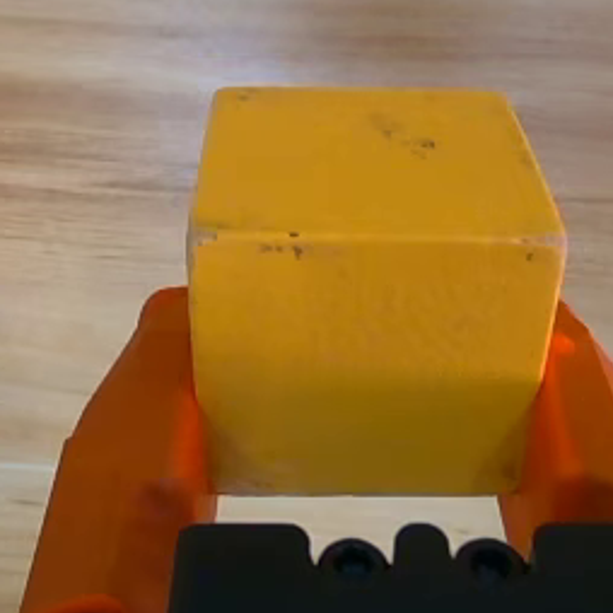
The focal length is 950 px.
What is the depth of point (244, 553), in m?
0.080
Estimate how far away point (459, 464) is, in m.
0.124
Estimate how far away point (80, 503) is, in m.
0.100
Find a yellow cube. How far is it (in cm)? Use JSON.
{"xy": [375, 228], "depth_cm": 10.7}
